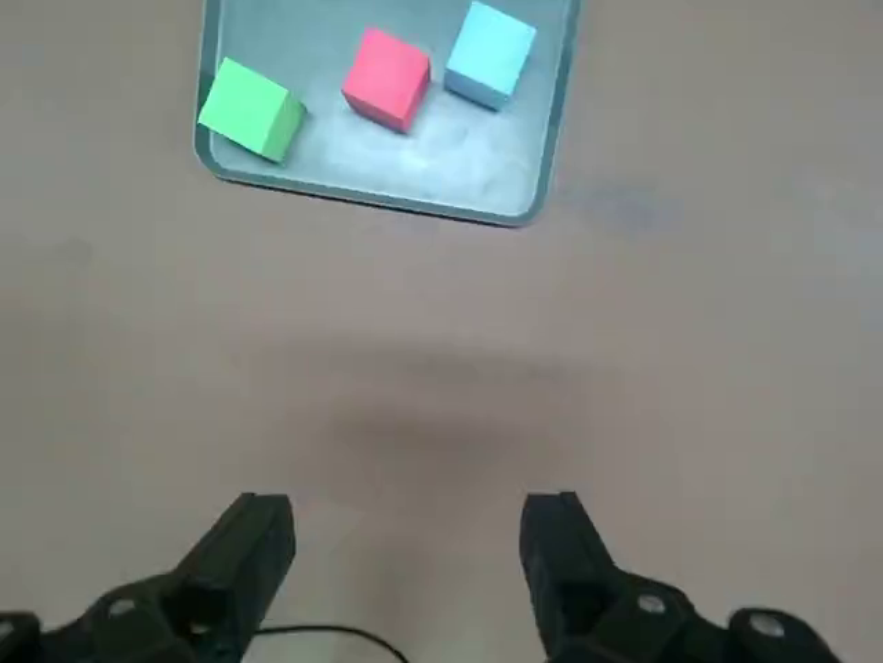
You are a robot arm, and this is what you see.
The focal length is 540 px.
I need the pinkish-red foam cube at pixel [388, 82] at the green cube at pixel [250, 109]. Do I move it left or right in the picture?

left

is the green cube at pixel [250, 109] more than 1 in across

yes

